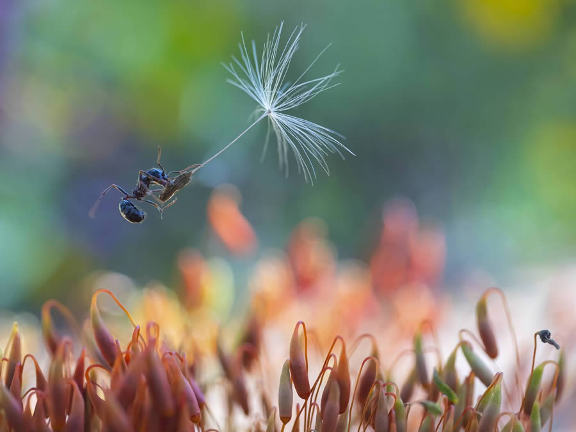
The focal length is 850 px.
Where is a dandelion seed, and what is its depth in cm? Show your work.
Pixel: (285, 100)
Edges: (242, 34), (328, 174)
Span in the image = √((328 - 242)² + (174 - 34)²) = 164 px
True span ≈ 1.1 cm
Distance = focal length × true span / span in the image = 850 × 1.1 / 164 = 5.7 cm
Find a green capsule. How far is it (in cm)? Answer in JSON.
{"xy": [420, 361], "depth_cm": 5.5}
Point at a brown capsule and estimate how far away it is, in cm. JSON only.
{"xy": [299, 367], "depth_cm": 4.9}
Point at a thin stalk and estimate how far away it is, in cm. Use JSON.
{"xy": [231, 143], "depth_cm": 4.8}
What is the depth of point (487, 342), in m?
0.054
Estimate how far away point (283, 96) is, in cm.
5.5
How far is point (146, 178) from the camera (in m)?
0.050
